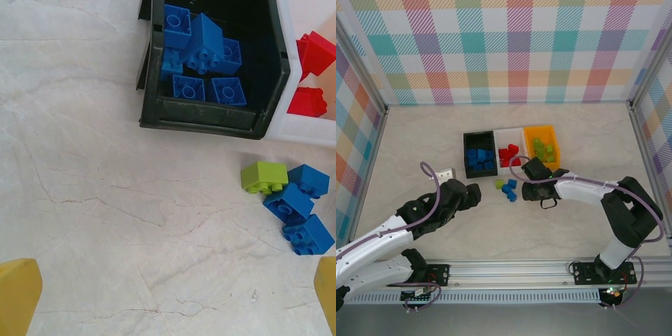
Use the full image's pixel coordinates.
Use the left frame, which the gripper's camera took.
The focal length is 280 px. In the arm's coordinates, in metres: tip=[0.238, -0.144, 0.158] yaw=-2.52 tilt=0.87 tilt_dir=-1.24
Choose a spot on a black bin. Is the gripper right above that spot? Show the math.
Black bin: pixel (200, 120)
Where the gripper would land: (119, 273)
Offset right in the picture ≈ 0.057 m
Offset up in the picture ≈ 0.126 m
Picture right, in the arm's axes = (cos(yaw), sin(yaw)) = (cos(-2.52), sin(-2.52)) = (-0.813, -0.582)
Picture up, in the arm's axes = (-sin(yaw), cos(yaw)) = (0.582, -0.813)
Move = offset right × picture right + offset up × picture up = 0.057 × (-0.813, -0.582) + 0.126 × (0.582, -0.813) = (0.027, -0.136) m
Goal = tip + move = (0.238, -0.144) + (0.027, -0.136) = (0.265, -0.280) m
Length of the move = √(0.027² + (-0.136)²) = 0.139 m
Lined up (within 0.02 m)? 0.139 ≥ 0.02, so no
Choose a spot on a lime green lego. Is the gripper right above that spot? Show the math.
Lime green lego: pixel (263, 176)
Where the gripper would land: (119, 273)
Offset right in the picture ≈ 0.119 m
Offset up in the picture ≈ 0.081 m
Picture right, in the arm's axes = (cos(yaw), sin(yaw)) = (cos(-2.52), sin(-2.52)) = (-0.813, -0.582)
Picture up, in the arm's axes = (-sin(yaw), cos(yaw)) = (0.582, -0.813)
Move = offset right × picture right + offset up × picture up = 0.119 × (-0.813, -0.582) + 0.081 × (0.582, -0.813) = (-0.050, -0.135) m
Goal = tip + move = (0.238, -0.144) + (-0.050, -0.135) = (0.188, -0.279) m
Length of the move = √((-0.050)² + (-0.135)²) = 0.144 m
Lined up (within 0.02 m)? 0.144 ≥ 0.02, so no
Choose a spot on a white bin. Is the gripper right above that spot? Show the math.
White bin: pixel (318, 131)
Where the gripper would land: (119, 273)
Offset right in the picture ≈ 0.183 m
Offset up in the picture ≈ 0.131 m
Picture right, in the arm's axes = (cos(yaw), sin(yaw)) = (cos(-2.52), sin(-2.52)) = (-0.813, -0.582)
Picture up, in the arm's axes = (-sin(yaw), cos(yaw)) = (0.582, -0.813)
Move = offset right × picture right + offset up × picture up = 0.183 × (-0.813, -0.582) + 0.131 × (0.582, -0.813) = (-0.073, -0.213) m
Goal = tip + move = (0.238, -0.144) + (-0.073, -0.213) = (0.165, -0.357) m
Length of the move = √((-0.073)² + (-0.213)²) = 0.225 m
Lined up (within 0.02 m)? 0.225 ≥ 0.02, so no
